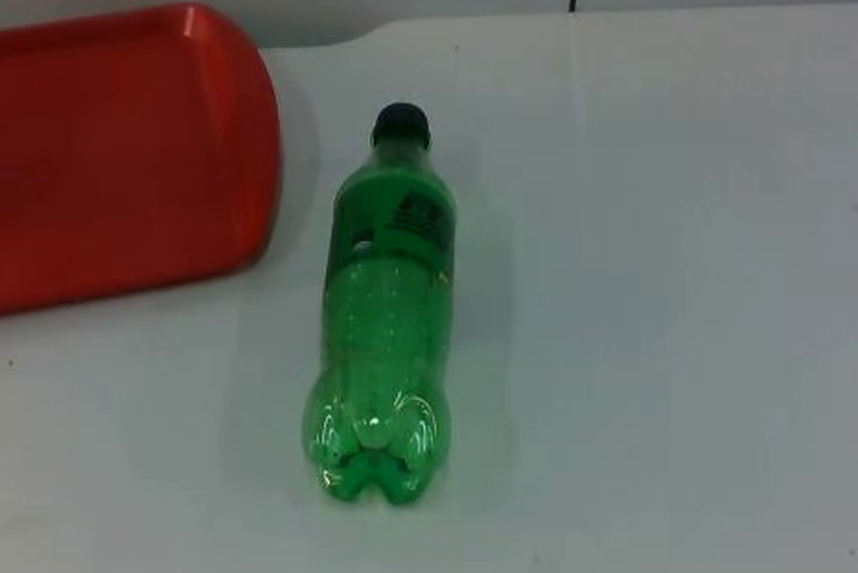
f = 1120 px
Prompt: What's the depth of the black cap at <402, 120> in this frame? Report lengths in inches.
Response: 23.4 inches

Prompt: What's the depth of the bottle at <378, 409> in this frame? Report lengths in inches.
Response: 17.9 inches

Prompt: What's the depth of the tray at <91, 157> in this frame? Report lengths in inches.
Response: 25.7 inches

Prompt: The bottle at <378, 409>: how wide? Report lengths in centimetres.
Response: 5.8 centimetres

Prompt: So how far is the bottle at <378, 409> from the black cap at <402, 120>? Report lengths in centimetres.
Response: 21.2 centimetres

